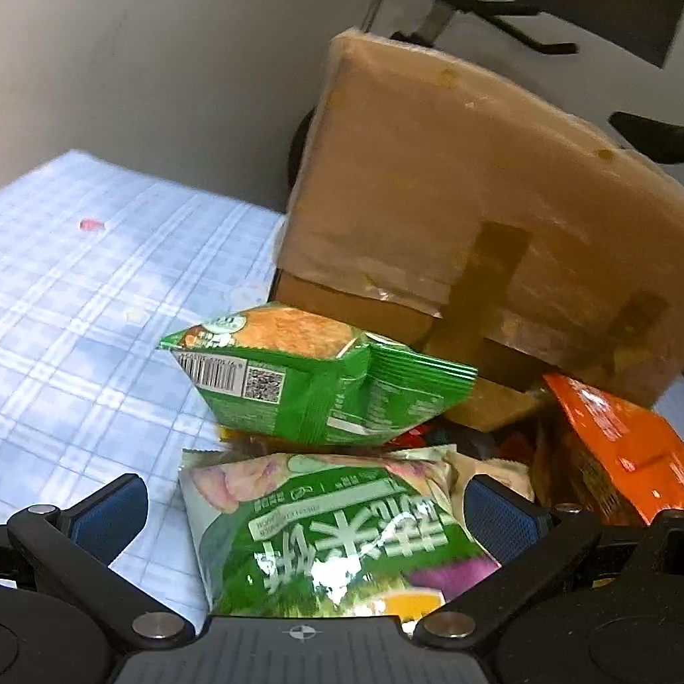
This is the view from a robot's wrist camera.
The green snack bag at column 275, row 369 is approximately 5.5 cm in width.
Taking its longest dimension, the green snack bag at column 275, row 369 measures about 12.0 cm.
